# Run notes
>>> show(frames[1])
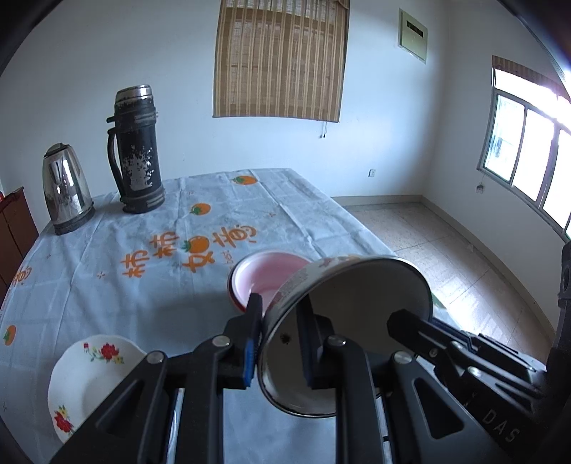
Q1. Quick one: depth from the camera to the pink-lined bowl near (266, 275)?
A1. 30.1 centimeters.

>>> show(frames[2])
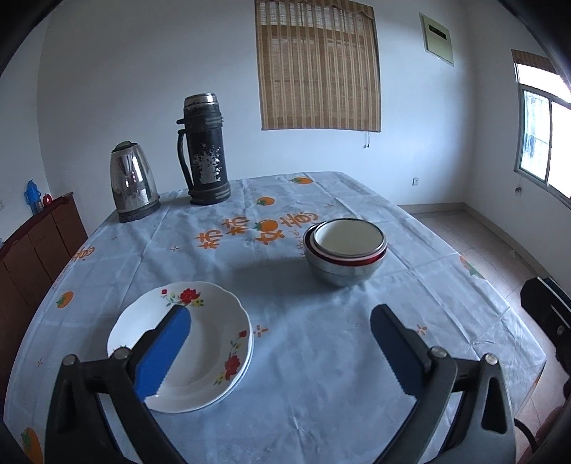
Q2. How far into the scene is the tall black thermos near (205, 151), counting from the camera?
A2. 54.5 centimeters.

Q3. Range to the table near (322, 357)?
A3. 22.4 centimeters.

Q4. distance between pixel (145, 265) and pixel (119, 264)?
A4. 8.6 centimeters.

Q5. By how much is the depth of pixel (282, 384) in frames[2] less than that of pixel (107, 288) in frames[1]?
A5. 9.2 centimeters.

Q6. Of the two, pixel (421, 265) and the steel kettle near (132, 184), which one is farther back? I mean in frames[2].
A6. The steel kettle near (132, 184).

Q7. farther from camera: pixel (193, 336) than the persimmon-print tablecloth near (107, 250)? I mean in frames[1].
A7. No.

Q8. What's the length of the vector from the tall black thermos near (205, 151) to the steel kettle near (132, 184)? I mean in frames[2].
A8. 25.8 centimeters.

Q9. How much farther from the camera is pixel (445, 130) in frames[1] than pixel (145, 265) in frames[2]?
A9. 176.6 centimeters.

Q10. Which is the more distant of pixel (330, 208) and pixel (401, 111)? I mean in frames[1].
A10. Pixel (401, 111).

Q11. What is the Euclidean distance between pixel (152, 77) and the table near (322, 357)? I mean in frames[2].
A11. 217.1 centimeters.

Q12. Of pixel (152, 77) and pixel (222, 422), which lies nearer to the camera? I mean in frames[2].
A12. Pixel (222, 422).

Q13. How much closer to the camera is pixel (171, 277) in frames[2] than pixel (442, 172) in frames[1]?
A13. 206.5 centimeters.

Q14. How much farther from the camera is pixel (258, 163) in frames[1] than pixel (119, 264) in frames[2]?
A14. 148.3 centimeters.

